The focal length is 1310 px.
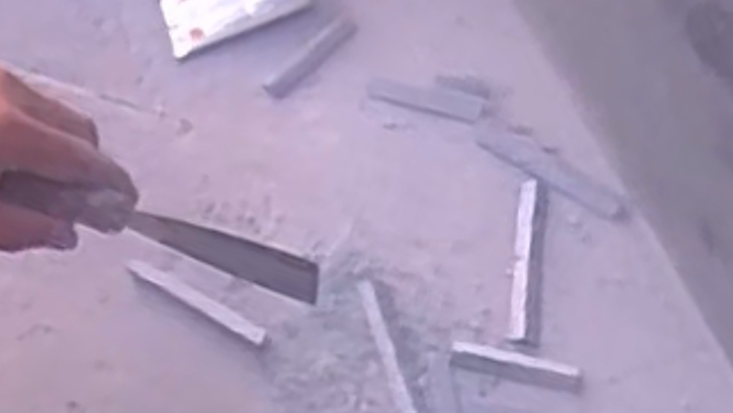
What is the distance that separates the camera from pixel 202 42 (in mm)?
817

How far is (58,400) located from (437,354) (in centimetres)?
21.0

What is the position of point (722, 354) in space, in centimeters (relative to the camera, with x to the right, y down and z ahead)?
(18.8, 7.8, 71.5)

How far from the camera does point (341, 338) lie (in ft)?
2.395

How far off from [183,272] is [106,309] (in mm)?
49

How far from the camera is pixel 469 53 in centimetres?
81.1

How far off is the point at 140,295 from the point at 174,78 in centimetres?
14.7

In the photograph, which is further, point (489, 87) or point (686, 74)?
point (489, 87)

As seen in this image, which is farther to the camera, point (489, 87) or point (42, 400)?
point (489, 87)

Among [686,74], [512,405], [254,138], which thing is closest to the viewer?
[686,74]

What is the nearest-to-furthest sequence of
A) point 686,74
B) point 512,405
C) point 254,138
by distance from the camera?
point 686,74 < point 512,405 < point 254,138

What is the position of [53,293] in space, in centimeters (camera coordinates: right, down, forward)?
(-18.0, 5.0, 75.2)

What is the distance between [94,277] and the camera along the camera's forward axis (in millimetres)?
753

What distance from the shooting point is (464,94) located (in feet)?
2.614

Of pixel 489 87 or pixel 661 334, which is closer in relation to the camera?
pixel 661 334

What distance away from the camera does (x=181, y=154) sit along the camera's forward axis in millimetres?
794

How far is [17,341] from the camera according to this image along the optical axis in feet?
2.433

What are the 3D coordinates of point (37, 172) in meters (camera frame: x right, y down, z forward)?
(-0.143, -0.015, 0.563)

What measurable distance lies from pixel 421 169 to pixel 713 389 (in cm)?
20.2

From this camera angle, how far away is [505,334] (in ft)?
2.392

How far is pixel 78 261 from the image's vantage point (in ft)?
2.482

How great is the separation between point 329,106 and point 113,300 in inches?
6.90
